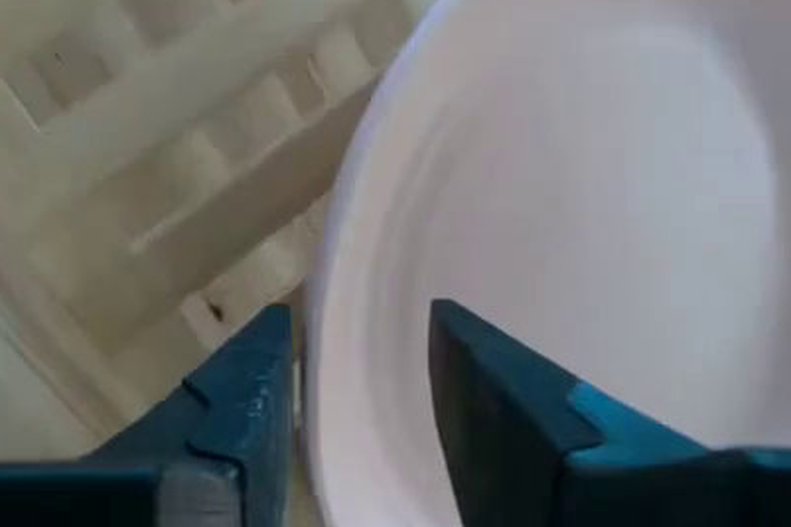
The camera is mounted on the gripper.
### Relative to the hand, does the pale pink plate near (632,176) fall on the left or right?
Right

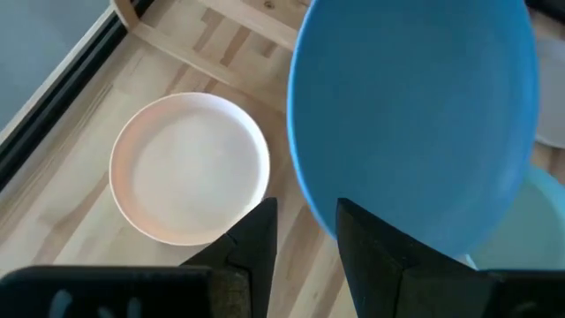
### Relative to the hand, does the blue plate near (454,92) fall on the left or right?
Right

